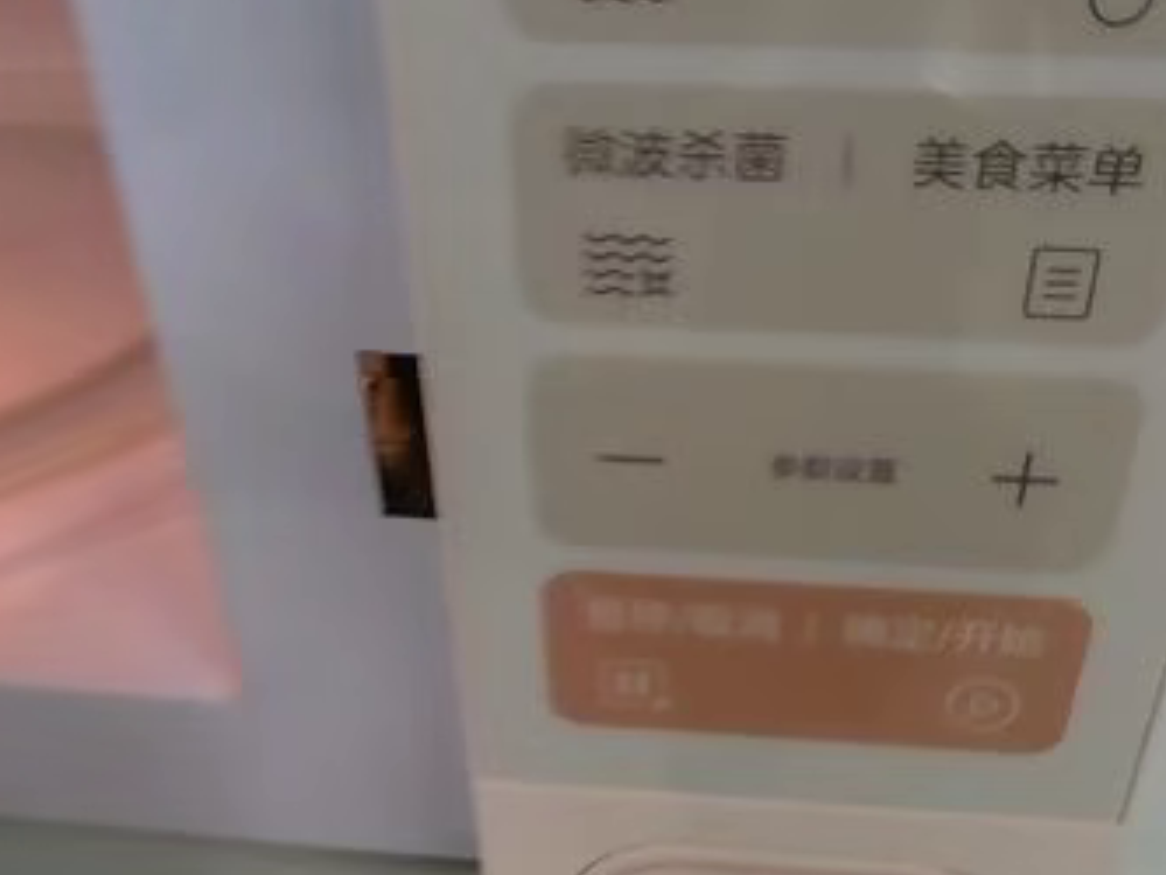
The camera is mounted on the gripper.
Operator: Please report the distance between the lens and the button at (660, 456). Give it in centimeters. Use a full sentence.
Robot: In this image, the depth of the button at (660, 456) is roughly 13.8 cm.
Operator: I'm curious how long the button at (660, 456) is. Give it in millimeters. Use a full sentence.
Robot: At full length, the button at (660, 456) measures close to 58 mm.
